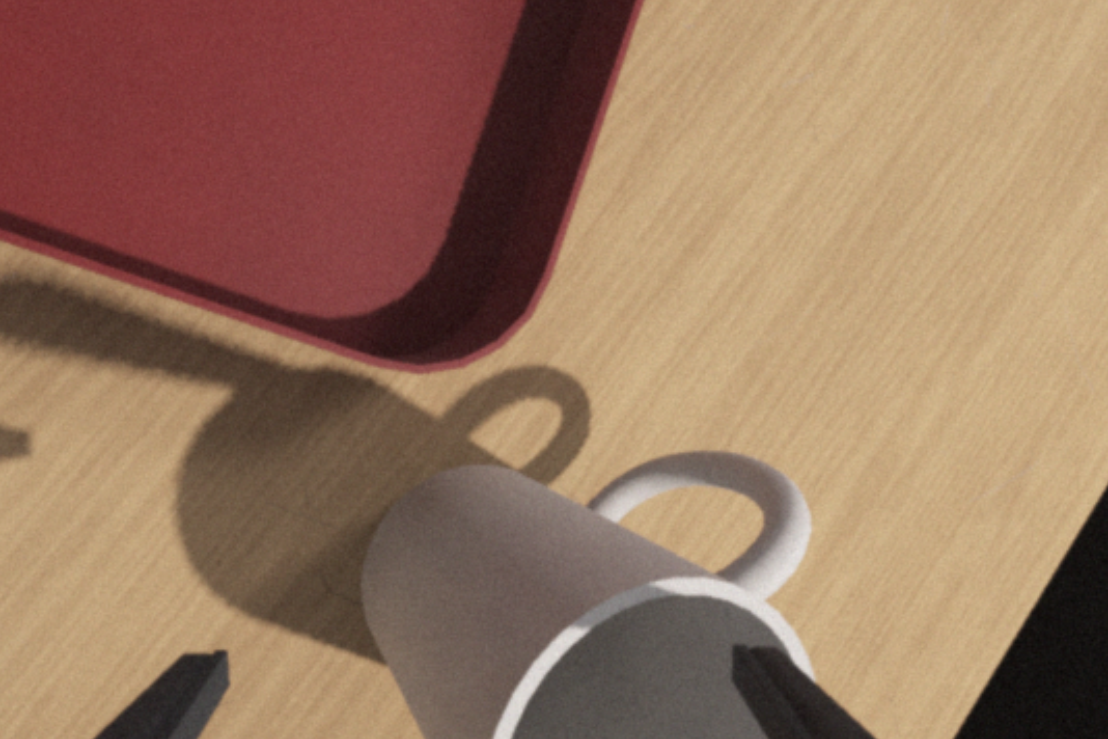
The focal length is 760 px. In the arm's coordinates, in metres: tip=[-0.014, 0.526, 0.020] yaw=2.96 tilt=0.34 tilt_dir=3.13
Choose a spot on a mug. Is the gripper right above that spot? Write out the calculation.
Mug: at (623, 702)
Where the gripper would land: (364, 511)
Offset right in the image ≈ 0.058 m
Offset up in the image ≈ -0.045 m
Image right, in the arm's axes = (cos(yaw), sin(yaw)) = (cos(2.96), sin(2.96)) = (-0.984, 0.181)
Image up, in the arm's axes = (-sin(yaw), cos(yaw)) = (-0.181, -0.984)
Move = offset right × image right + offset up × image up = 0.058 × (-0.984, 0.181) + (-0.045) × (-0.181, -0.984) = (-0.049, 0.055) m
Target = tip + move = (-0.014, 0.526) + (-0.049, 0.055) = (-0.063, 0.581) m
Distance to move = √((-0.049)² + 0.055²) = 0.074 m
Lined up (within 0.02 m)? 0.074 ≥ 0.02, so no
